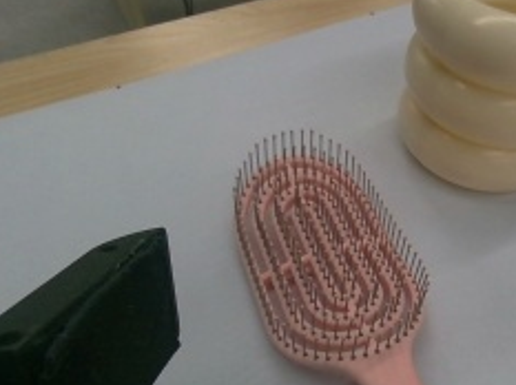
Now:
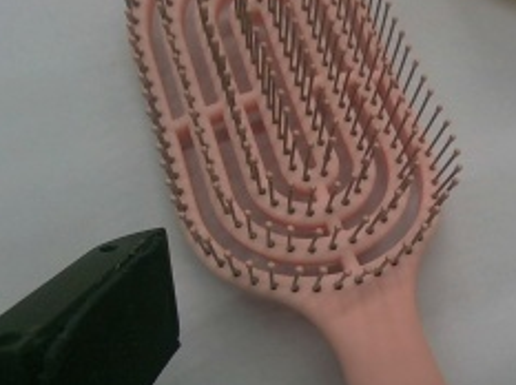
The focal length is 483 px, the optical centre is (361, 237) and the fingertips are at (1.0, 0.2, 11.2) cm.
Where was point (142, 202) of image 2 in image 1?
[245, 324]
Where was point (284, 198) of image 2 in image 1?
[330, 311]
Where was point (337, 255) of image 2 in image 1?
[364, 340]
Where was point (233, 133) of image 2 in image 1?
[297, 278]
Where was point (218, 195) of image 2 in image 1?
[291, 314]
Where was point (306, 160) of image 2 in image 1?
[341, 289]
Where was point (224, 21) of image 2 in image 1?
[289, 217]
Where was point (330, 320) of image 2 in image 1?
[362, 375]
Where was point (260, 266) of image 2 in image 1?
[318, 349]
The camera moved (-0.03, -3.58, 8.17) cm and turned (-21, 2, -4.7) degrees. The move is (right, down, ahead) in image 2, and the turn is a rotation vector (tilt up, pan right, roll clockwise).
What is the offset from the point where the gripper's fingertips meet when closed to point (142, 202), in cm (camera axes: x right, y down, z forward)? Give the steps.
Same point in image 1: (245, 324)
Lens distortion: small
Corrected for the turn = (245, 324) rotated by (21, -2, 4.7) degrees = (227, 134)
Disparity in x = 227 − 142 = 85 px
Pixels from centre = 227 − 361 = -134 px
Depth = (focal length × move right − pixels from centre × move ahead) / disparity = (483 × (-0.03) − (-134) × 8.17) / 85 = (-14.49 − (-1094.78)) / 85 = 1080.29 / 85 = 12.7 cm
Right of the camera = (x − centre x) × depth / focal length = (142 − 361) × 12.7 / 483 = -5.8 cm
Down from the camera = (y − centre y) × depth / focal length = (202 − 237) × 12.7 / 483 = -0.9 cm
Offset = (right, down, depth) − fingertips = (-5.8, -0.9, 12.7) − (1.0, 0.2, 11.2) = (-6.8, -1.1, 1.5) cm
Would closing now pinch that exact spot? no
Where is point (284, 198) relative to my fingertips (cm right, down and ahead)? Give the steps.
Same point in image 1: (330, 311)
Lens distortion: small
Corrected for the turn = (330, 311) rotated by (21, -2, 4.7) degrees = (314, 128)
Disparity in y = 128 − 198 = -70 px
Pixels from centre = 128 − 237 = -109 px
Depth = (focal length × move down − pixels from centre × move ahead) / disparity = (483 × (-3.58) − (-109) × 8.17) / (-70) = (-1729.14 − (-890.53)) / (-70) = -838.61 / (-70) = 12.0 cm
Right of the camera = (x − centre x) × depth / focal length = (284 − 361) × 12.0 / 483 = -1.9 cm
Down from the camera = (y − centre y) × depth / focal length = (198 − 237) × 12.0 / 483 = -1.0 cm
Offset = (right, down, depth) − fingertips = (-1.9, -1.0, 12.0) − (1.0, 0.2, 11.2) = (-2.9, -1.2, 0.8) cm
Would closing now pinch that exact spot? maybe
